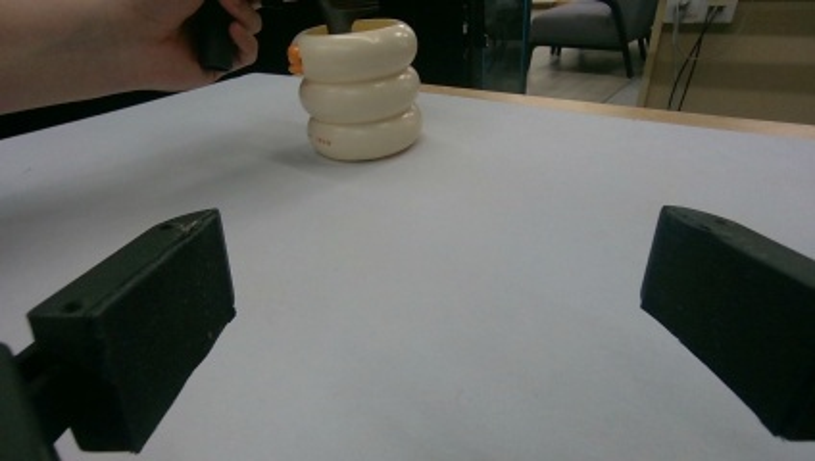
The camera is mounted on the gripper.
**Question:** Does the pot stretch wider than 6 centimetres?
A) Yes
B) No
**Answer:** A

